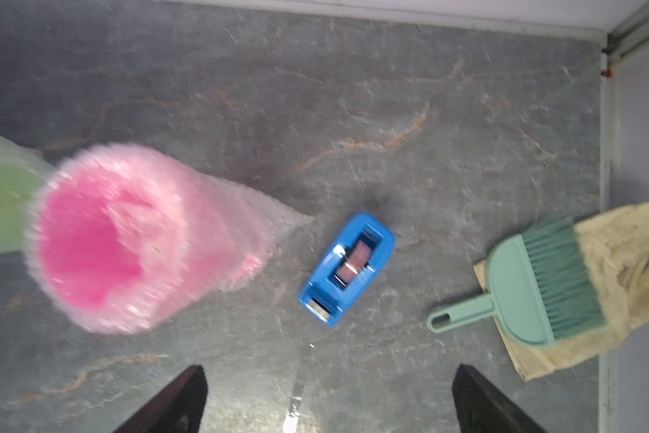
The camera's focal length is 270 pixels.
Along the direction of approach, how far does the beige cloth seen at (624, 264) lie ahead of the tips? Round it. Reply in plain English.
About 21 cm.

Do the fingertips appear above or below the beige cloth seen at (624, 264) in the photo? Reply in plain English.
The fingertips appear below the beige cloth seen at (624, 264) in the photo.

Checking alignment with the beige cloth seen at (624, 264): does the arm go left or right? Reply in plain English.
Confirmed: right.

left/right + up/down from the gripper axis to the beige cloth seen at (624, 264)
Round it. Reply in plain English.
The gripper should go 35 cm right and 9 cm down.

